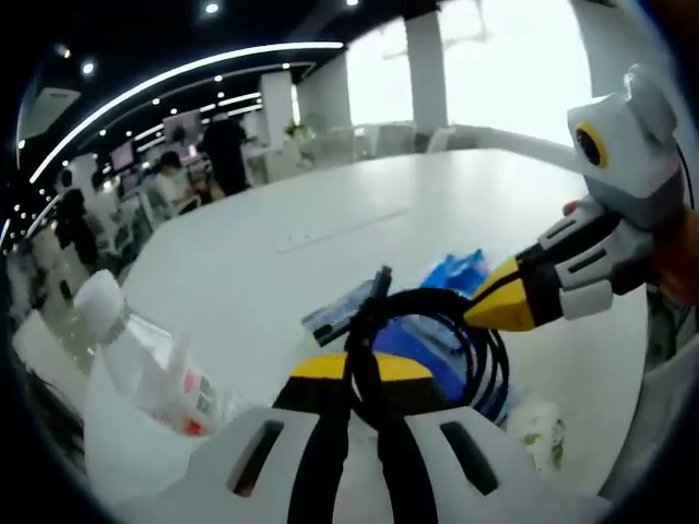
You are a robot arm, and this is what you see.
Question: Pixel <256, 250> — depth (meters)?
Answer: 0.426 m

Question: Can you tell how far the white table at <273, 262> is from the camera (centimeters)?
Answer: 38.3 cm

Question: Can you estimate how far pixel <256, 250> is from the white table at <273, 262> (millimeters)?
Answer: 73 mm

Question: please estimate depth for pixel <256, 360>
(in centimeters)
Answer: 21.8 cm

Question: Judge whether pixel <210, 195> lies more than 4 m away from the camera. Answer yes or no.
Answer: No

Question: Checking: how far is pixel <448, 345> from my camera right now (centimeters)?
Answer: 20.4 cm

